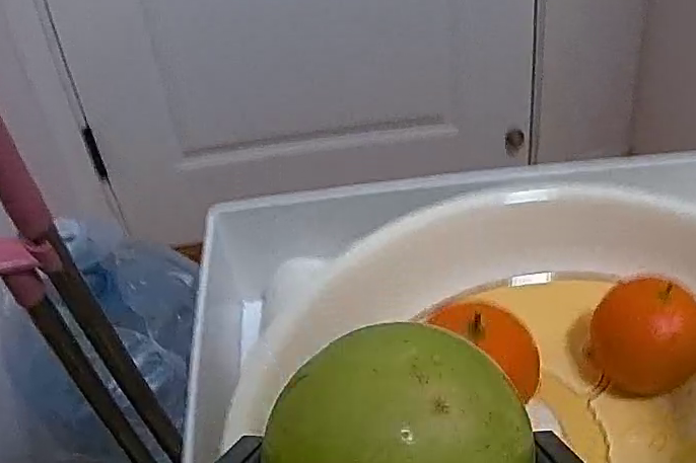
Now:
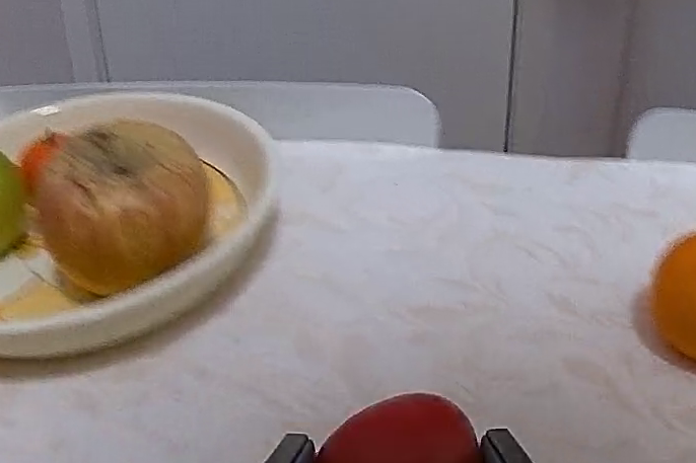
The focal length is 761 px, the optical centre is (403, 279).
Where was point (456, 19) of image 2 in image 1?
out of view
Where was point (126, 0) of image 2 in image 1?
out of view
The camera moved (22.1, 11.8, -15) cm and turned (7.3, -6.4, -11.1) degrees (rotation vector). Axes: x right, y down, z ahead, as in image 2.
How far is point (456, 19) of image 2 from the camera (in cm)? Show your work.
In image 1: out of view, so can't triangulate
Depth by eye ≈ 124.7 cm
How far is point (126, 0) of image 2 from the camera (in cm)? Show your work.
In image 1: out of view, so can't triangulate
Depth by eye ≈ 126.3 cm
